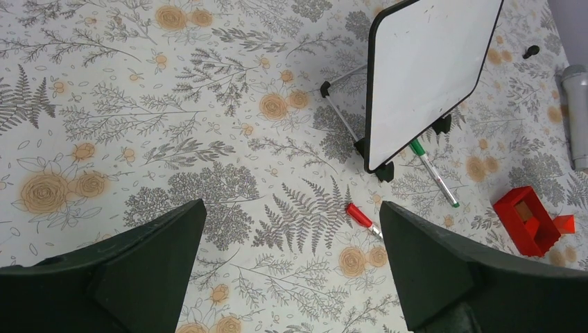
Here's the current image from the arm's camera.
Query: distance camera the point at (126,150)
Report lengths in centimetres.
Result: Around 34.4 cm.
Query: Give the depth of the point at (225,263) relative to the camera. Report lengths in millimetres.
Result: 348 mm or so.
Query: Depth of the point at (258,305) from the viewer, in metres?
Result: Its depth is about 0.348 m.
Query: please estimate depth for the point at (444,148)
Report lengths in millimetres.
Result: 500 mm from the camera.
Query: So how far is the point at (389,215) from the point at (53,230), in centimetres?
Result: Estimated: 34.0 cm.
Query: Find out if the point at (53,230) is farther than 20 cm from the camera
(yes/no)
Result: yes
